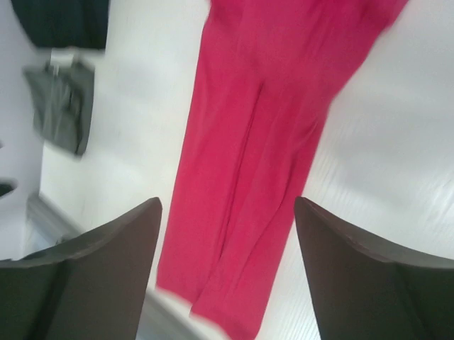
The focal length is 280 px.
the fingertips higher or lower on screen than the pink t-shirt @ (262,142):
lower
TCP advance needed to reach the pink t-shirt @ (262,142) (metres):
0.178
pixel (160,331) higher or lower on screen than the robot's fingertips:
lower
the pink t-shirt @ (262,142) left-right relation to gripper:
right
